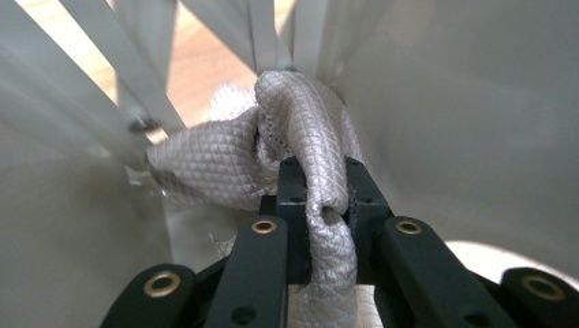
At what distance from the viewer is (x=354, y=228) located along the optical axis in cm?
7.9

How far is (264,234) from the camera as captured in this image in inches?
2.69

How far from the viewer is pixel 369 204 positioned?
0.077 metres

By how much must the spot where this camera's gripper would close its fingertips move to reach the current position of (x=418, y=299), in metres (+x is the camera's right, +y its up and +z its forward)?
(0.014, -0.017, -0.059)

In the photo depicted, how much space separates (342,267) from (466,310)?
0.031 metres

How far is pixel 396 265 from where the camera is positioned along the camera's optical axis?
0.206ft

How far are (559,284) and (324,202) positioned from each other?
0.049 m

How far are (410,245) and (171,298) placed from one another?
0.050 m

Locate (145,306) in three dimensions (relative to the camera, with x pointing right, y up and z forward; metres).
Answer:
(-0.026, -0.026, 0.053)

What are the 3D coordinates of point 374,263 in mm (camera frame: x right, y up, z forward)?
(23, -26, 79)

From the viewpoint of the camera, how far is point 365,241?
0.079m

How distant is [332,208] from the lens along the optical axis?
80 millimetres

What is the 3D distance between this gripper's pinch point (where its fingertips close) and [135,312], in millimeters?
74

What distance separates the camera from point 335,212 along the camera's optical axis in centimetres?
7.9

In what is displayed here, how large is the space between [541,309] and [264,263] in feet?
0.166

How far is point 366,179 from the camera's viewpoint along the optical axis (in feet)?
0.292

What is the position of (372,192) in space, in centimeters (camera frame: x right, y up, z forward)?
(2.3, -0.8, 8.2)

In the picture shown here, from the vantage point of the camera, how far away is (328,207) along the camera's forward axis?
0.260ft
